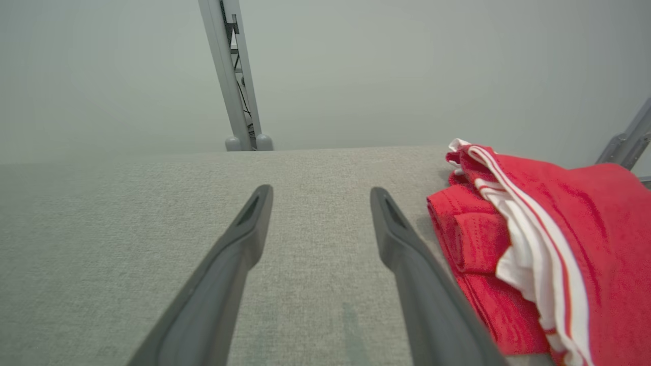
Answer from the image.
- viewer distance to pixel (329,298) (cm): 16.3
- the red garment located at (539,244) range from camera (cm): 14.0
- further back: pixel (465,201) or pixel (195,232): pixel (195,232)
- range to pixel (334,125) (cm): 61.3
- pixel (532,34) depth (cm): 50.5
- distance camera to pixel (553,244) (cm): 13.6
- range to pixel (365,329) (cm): 14.8
